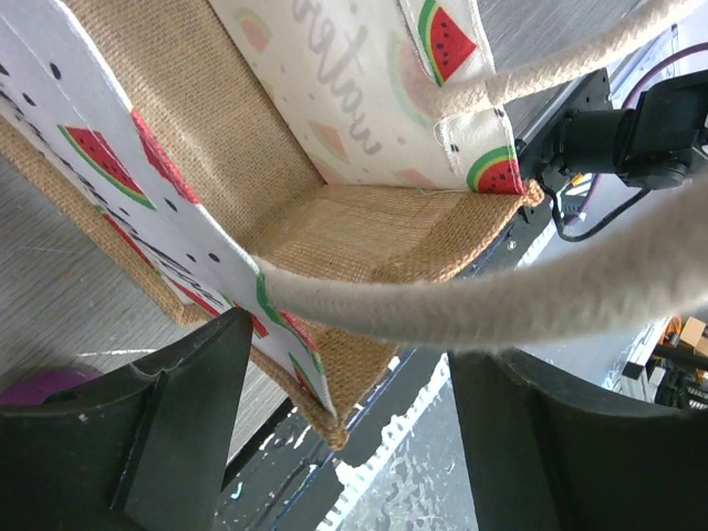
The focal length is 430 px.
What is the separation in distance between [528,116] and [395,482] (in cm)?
37.8

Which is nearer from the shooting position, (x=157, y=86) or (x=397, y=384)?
(x=157, y=86)

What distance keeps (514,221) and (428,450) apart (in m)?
0.25

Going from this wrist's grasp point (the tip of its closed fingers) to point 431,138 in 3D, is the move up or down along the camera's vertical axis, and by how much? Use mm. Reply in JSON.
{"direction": "up", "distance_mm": 72}

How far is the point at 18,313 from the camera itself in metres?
0.21

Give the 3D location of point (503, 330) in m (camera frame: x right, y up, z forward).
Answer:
(0.025, -0.010, 0.072)

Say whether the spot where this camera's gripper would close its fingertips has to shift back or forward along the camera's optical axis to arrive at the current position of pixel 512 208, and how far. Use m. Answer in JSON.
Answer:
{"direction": "forward", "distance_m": 0.023}

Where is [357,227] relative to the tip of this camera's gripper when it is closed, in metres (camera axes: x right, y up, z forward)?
(0.004, 0.037, 0.064)

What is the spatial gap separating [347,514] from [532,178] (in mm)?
364

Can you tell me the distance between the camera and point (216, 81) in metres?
0.24

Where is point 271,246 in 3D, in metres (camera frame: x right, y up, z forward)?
(-0.046, 0.012, 0.243)

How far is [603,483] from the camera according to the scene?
6.1 centimetres

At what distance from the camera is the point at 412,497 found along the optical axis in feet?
1.41

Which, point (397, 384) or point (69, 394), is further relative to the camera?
point (397, 384)

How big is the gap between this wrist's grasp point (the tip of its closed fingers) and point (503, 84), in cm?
9.8

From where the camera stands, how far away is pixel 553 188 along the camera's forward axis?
1.514ft

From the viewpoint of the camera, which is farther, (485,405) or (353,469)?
(353,469)

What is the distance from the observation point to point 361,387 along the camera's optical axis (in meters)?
0.14

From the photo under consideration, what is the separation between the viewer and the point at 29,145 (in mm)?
192

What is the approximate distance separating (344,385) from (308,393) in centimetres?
1.5

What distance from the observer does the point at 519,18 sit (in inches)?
15.29

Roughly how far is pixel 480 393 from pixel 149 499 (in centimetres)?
7.7

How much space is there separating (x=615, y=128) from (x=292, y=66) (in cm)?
33.2

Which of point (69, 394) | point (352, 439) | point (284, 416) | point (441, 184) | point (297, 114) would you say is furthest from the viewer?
point (352, 439)

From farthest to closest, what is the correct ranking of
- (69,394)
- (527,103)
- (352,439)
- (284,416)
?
(527,103) > (352,439) > (284,416) > (69,394)

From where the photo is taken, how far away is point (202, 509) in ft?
0.34

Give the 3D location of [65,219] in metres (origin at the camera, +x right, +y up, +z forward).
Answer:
(-0.142, 0.024, 0.211)
